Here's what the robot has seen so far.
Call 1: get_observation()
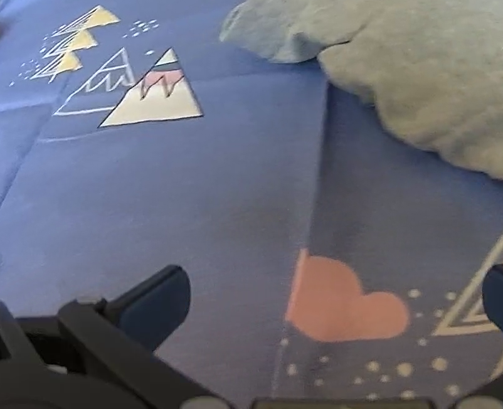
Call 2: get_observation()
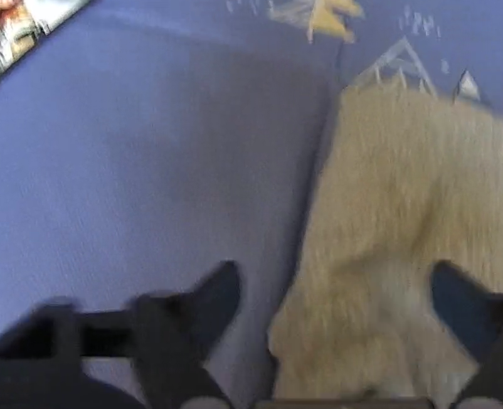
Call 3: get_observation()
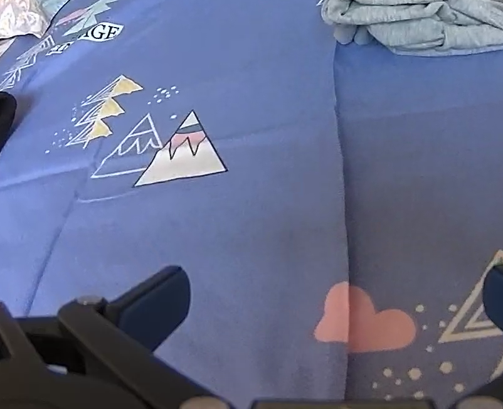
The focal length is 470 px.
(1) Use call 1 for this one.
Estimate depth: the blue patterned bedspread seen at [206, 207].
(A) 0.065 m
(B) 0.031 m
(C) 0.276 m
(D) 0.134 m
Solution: C
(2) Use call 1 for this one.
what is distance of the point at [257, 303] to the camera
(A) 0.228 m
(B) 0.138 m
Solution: A
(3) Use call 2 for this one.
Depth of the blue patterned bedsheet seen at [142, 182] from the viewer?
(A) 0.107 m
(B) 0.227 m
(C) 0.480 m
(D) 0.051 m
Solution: B
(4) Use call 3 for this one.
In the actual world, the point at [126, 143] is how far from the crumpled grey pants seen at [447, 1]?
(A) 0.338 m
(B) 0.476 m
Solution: A
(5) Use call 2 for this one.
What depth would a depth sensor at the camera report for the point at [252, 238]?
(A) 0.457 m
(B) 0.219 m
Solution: B
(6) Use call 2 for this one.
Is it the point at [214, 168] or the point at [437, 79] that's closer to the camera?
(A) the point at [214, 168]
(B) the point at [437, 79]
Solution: A
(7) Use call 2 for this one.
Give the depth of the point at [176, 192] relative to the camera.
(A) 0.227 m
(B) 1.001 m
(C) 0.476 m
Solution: A
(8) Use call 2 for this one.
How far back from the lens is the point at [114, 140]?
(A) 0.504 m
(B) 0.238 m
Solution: B
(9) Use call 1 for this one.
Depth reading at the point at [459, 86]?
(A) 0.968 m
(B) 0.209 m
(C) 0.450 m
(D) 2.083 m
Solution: B
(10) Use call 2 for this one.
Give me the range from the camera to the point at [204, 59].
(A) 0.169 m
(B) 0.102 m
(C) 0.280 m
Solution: C
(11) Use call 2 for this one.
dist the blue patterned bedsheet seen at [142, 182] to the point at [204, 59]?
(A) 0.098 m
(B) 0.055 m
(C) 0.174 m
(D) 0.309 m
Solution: A
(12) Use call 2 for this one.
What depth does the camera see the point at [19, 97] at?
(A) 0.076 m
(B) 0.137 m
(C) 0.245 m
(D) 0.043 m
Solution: C
